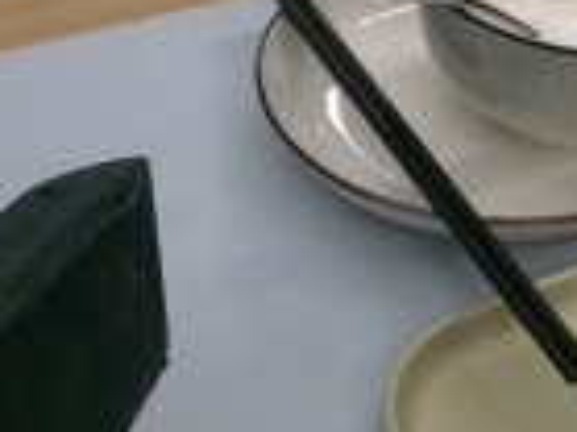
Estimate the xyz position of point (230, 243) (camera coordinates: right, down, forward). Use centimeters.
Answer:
(-1.8, 0.9, 31.7)

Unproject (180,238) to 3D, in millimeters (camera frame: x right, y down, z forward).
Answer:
(-35, 7, 320)

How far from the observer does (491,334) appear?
0.269 m

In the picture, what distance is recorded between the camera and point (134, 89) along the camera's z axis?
0.386 m

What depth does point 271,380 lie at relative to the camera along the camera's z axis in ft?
0.901

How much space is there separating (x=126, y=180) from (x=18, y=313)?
0.075 feet

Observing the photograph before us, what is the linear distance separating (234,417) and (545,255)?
11.3cm

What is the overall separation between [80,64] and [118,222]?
1.074 ft

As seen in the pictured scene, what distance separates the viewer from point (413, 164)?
0.278m

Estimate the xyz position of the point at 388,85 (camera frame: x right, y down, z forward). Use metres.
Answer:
(0.041, -0.053, 0.360)

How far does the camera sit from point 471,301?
286 mm

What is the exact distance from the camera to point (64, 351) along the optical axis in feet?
0.258

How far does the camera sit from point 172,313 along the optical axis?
0.297 metres

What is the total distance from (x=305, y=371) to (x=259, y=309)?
2.9 cm

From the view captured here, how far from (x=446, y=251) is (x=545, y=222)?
4.4 cm

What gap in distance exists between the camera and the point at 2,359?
7.0 centimetres

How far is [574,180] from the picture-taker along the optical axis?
30.9 centimetres
